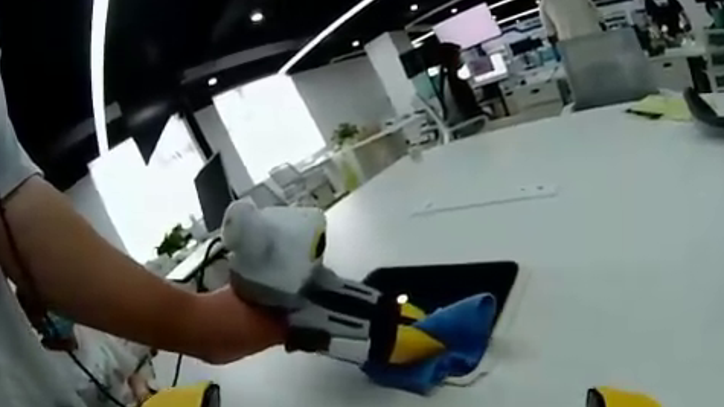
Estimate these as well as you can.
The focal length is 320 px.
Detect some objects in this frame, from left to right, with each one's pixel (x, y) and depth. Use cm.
1. green potted plant: [176, 240], 245.9 cm
2. computer monitor: [214, 192], 92.6 cm
3. gray office chair: [262, 195], 339.0 cm
4. gray office chair: [291, 182], 398.3 cm
5. green potted plant: [346, 133], 438.6 cm
6. black tablet: [429, 288], 36.5 cm
7. gray office chair: [468, 127], 209.3 cm
8. computer monitor: [479, 64], 261.9 cm
9. computer monitor: [497, 63], 252.7 cm
10. gray office chair: [611, 66], 106.6 cm

